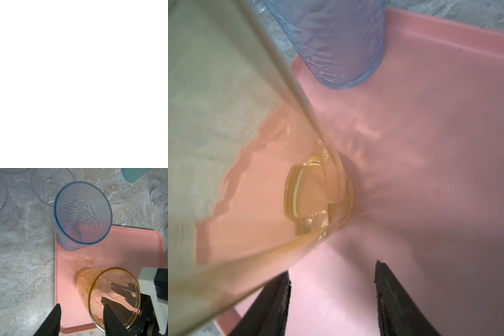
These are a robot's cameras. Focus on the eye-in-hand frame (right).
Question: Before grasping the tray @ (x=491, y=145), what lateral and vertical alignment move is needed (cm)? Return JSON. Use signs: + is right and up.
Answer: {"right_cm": 10.7, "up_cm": 4.3}

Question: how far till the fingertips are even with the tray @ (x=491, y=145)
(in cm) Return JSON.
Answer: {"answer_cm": 5.5}

